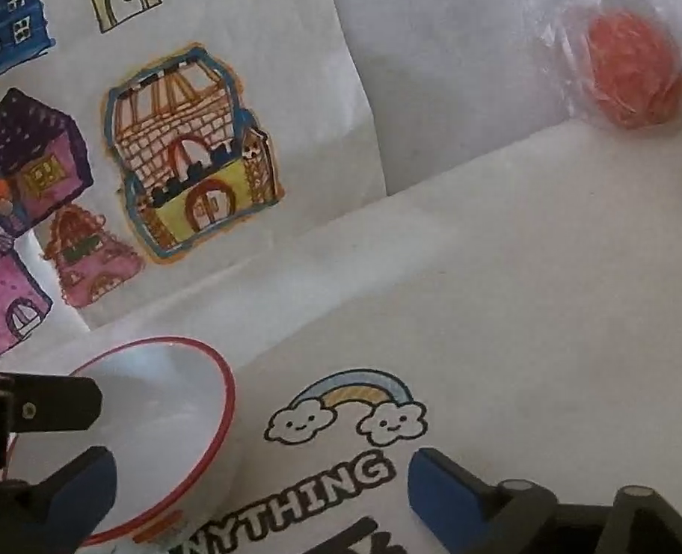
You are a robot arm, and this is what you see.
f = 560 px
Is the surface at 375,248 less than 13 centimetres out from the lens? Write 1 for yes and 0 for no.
0
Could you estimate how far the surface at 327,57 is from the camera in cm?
around 27.9 centimetres
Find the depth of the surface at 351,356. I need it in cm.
around 21.9 centimetres
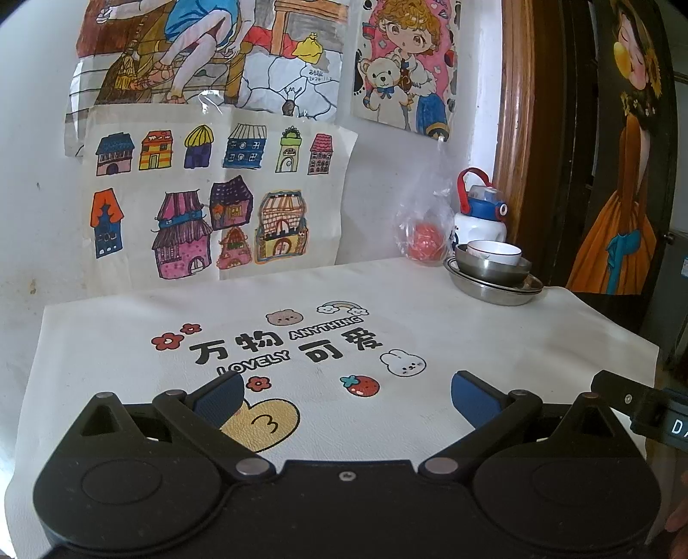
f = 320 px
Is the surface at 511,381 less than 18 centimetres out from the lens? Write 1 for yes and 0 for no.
0
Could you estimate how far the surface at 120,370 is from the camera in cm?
around 21.6 centimetres
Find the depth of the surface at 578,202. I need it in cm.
around 68.5 centimetres
